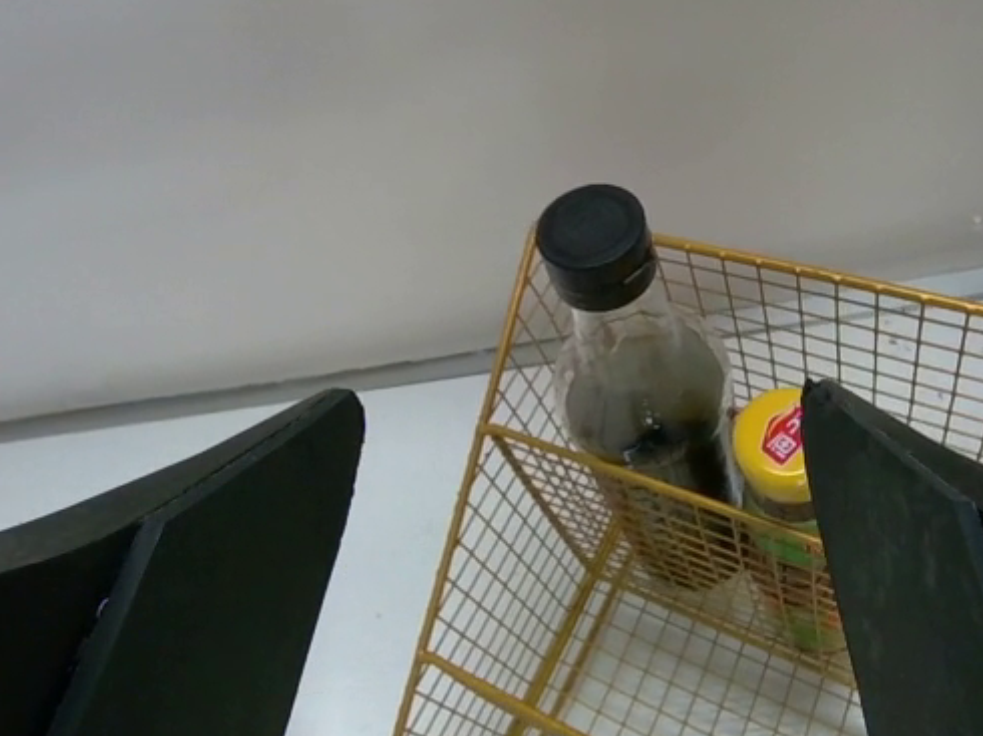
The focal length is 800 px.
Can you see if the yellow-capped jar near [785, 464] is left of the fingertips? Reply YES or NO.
NO
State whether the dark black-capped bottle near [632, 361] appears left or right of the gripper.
right
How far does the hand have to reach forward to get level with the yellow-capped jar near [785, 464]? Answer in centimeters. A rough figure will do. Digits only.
3
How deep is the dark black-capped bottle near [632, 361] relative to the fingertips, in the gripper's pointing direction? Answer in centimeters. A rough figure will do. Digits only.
6
